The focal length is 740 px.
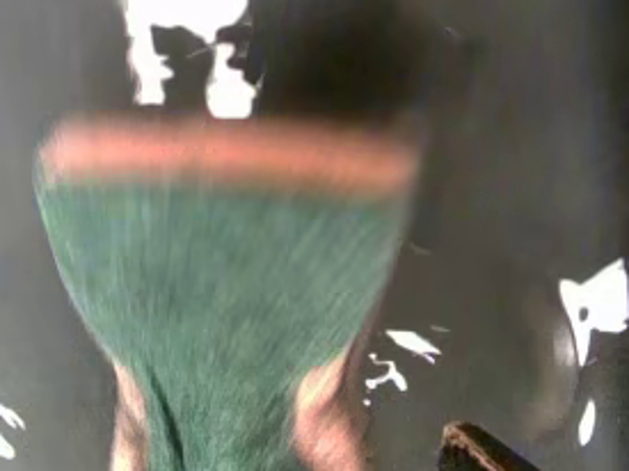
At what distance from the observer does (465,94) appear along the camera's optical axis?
12.9 cm

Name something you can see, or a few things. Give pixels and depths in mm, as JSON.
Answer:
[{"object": "green sponge", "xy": [227, 330], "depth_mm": 111}]

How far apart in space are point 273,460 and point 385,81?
6.5 cm

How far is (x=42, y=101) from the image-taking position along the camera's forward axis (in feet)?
0.424

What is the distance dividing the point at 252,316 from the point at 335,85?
1.69 inches

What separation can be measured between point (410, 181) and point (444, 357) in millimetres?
38

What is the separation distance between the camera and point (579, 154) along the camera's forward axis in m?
0.132

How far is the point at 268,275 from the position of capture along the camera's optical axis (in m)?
0.109

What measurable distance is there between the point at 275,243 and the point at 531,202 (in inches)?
2.08

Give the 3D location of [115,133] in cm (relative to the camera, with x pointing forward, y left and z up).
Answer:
(13.1, 3.6, 1.9)

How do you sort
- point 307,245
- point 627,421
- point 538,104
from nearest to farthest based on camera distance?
point 307,245
point 538,104
point 627,421

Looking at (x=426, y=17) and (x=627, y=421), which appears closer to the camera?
(x=426, y=17)

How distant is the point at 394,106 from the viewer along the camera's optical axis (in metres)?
0.129

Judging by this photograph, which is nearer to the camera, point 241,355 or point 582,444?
point 241,355

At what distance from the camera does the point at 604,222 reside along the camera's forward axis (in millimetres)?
138

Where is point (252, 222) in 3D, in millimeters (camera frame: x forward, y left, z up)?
(106, 9, 2)

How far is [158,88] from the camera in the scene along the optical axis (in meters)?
0.128

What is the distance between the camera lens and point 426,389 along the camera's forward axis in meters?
0.154
